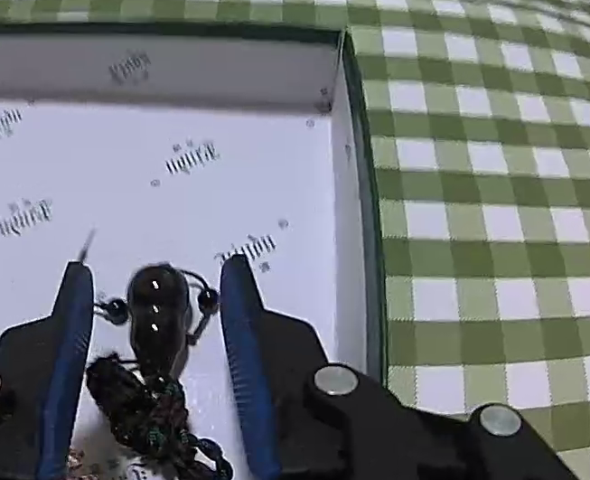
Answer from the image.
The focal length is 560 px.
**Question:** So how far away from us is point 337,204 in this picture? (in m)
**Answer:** Roughly 0.175 meters.

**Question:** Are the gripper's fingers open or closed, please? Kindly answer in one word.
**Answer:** Open

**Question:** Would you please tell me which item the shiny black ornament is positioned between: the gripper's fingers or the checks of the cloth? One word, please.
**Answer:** Fingers

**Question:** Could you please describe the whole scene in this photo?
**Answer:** A robotic gripper with dark, blue-edged fingers reaches into a white-lined box with a dark green rim, with its fingers on either side of a shiny black ornament on a dark beaded cord. The box's lining has small printed markings, and it rests on a green and white checked surface.

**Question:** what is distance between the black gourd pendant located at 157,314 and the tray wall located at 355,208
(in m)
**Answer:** Roughly 0.060 meters.

